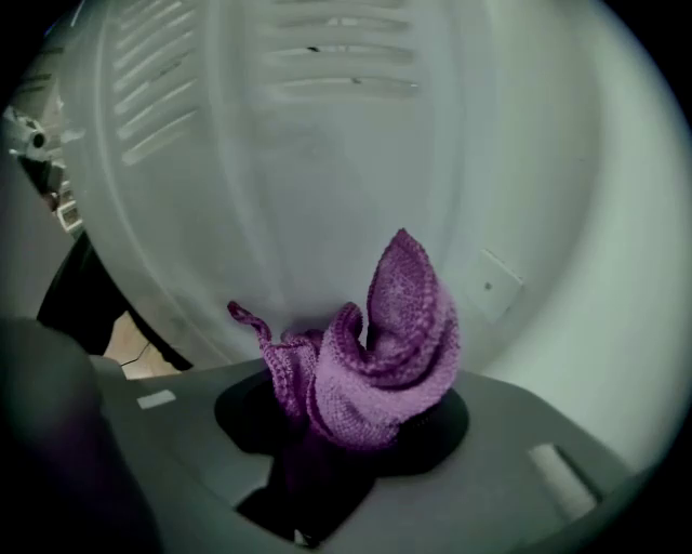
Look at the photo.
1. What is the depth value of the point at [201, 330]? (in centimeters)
roughly 16.4 cm
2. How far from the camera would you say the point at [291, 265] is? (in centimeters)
roughly 16.4 cm
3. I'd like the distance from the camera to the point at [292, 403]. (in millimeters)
roughly 64 mm
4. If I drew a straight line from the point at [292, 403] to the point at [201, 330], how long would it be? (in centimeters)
roughly 18.8 cm
